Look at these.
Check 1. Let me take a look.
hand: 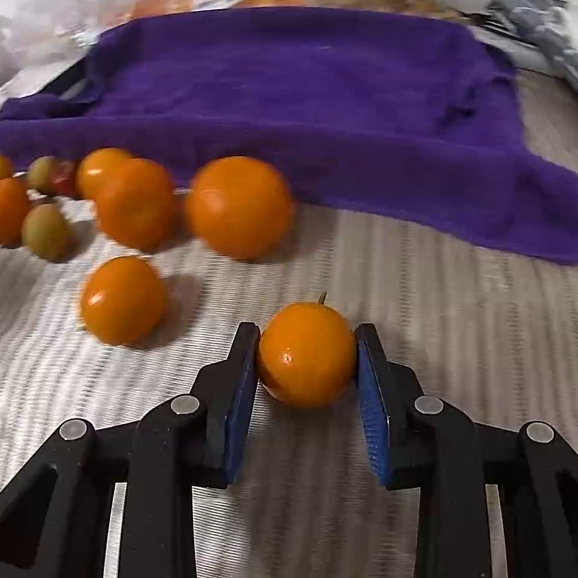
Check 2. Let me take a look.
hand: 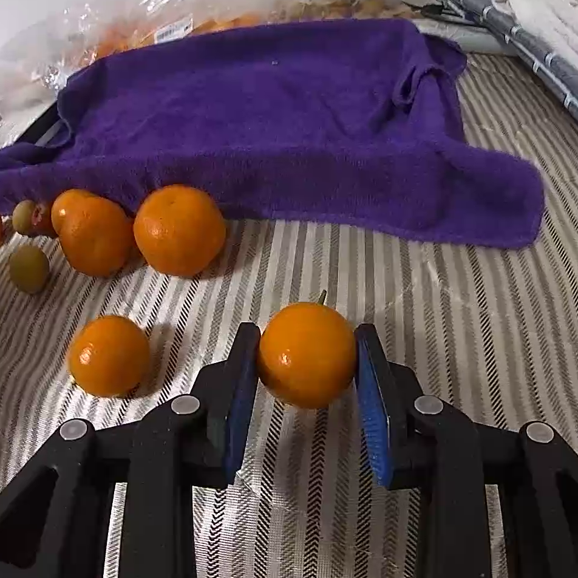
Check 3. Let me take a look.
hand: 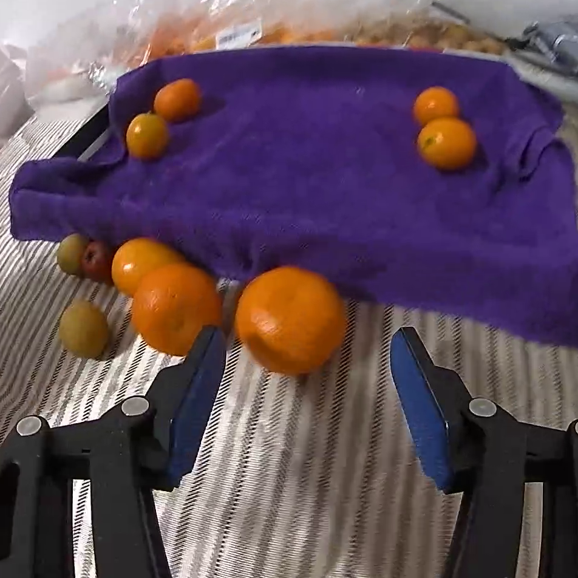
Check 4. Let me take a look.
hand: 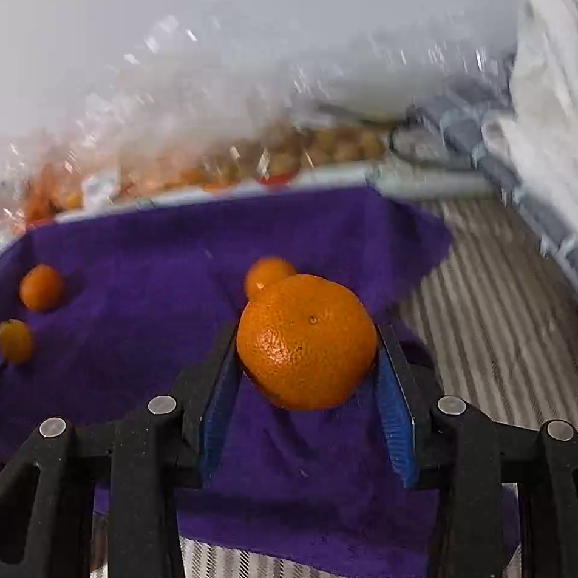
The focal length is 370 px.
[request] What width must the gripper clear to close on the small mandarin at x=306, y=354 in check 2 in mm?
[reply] Something like 28 mm.
